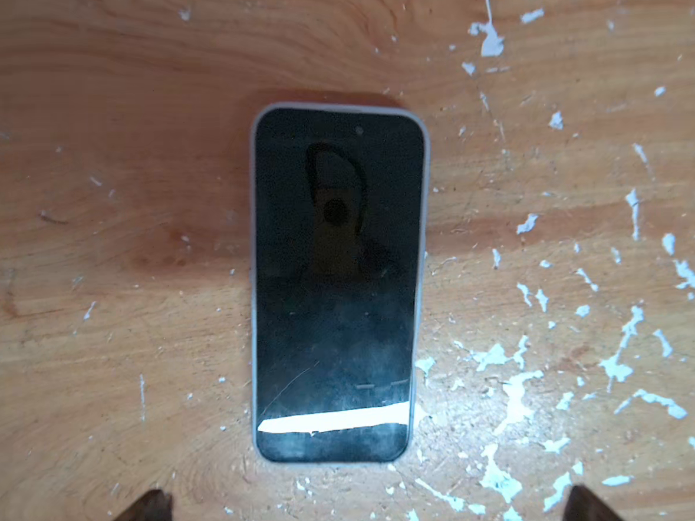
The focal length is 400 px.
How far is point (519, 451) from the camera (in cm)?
20.3
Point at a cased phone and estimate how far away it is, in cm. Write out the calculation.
Position in the image: (334, 284)
Edges: (332, 463), (340, 105)
Size in pixels = sqrt((340 - 332)^2 + (463 - 105)^2) = 358 px
Actual size: about 14.8 cm
Distance from the camera = focal length * actual size / size in pixels = 400 * 14.8 / 358 = 16.5 cm
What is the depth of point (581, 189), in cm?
18.6
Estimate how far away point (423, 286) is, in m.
0.19
